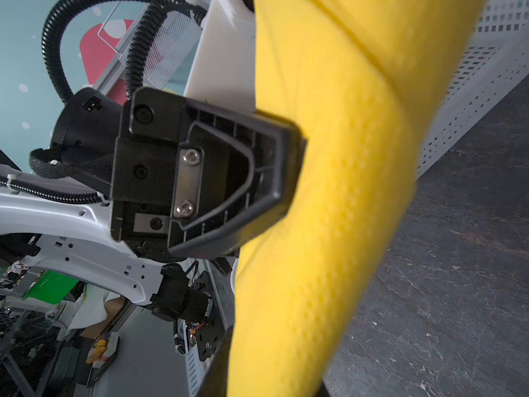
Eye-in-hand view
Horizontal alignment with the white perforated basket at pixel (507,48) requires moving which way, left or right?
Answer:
Right, as far as I can tell.
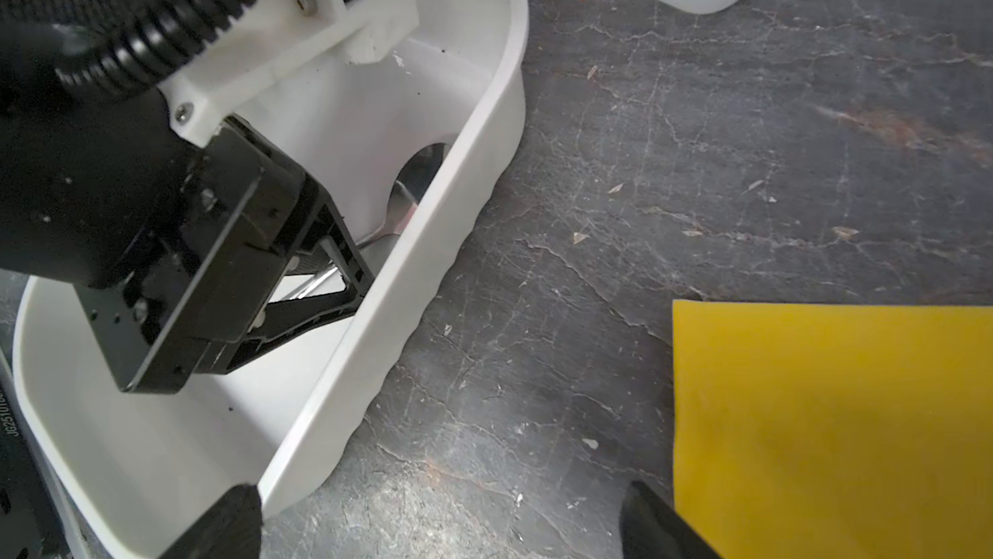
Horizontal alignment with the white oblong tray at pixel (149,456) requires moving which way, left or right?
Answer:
Left, as far as I can tell.
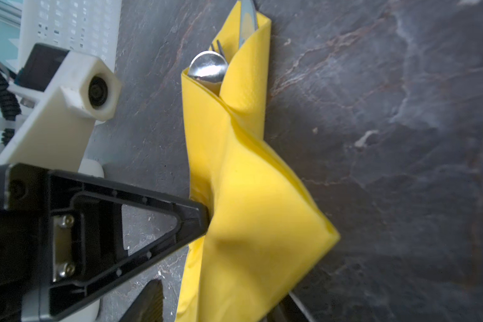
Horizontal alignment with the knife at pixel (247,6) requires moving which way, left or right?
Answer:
Right, as far as I can tell.
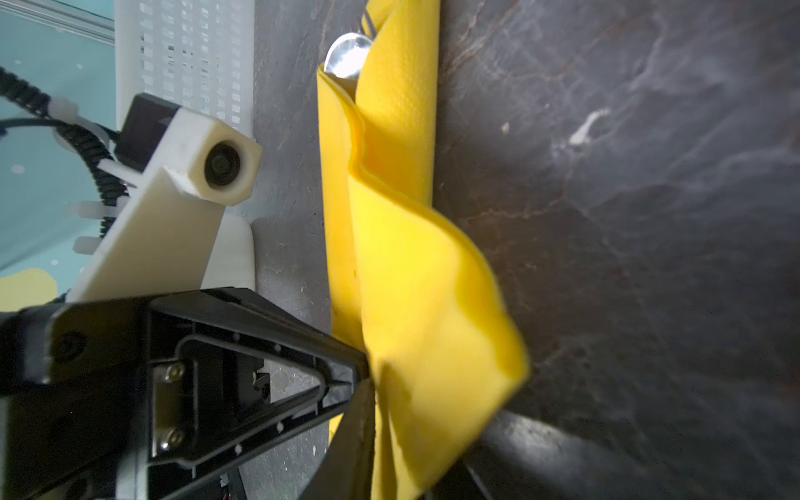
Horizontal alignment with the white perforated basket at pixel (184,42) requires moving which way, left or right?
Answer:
Left, as far as I can tell.
